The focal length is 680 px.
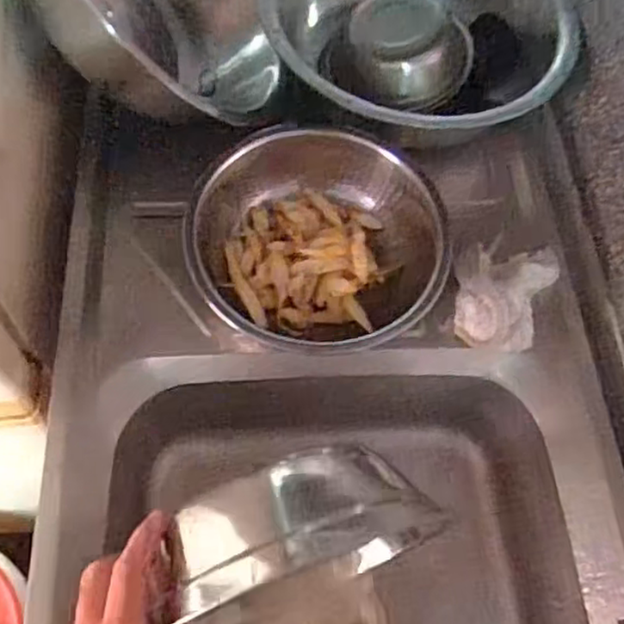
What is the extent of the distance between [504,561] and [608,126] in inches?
17.92

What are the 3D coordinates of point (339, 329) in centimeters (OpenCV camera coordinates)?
(2.5, 1.6, 63.2)

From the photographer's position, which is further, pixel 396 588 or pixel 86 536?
pixel 396 588

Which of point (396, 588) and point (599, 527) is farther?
point (396, 588)

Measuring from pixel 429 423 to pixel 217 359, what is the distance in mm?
287

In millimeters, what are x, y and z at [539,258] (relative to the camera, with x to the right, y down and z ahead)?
(233, -55, 704)

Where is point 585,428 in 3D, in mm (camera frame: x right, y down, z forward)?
(250, 106, 630)

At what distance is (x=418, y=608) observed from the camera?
2.409 feet

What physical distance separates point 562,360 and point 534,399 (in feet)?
0.166

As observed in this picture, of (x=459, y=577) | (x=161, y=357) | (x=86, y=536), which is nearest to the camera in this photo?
(x=86, y=536)

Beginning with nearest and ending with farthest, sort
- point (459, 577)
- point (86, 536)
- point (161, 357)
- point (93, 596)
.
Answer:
1. point (93, 596)
2. point (86, 536)
3. point (161, 357)
4. point (459, 577)

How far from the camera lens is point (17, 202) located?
619 millimetres

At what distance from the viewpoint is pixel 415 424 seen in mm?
819

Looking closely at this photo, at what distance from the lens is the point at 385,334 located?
2.024ft

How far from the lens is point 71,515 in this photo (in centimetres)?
57.2

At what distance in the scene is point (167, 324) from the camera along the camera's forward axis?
0.664 meters

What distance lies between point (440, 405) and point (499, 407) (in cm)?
7.1

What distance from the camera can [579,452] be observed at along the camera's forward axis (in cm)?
62.7

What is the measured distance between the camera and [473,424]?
0.786 metres

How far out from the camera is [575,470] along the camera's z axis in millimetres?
625

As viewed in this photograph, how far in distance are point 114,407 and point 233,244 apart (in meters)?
0.192

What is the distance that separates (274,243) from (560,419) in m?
0.318

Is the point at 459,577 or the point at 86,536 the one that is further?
the point at 459,577
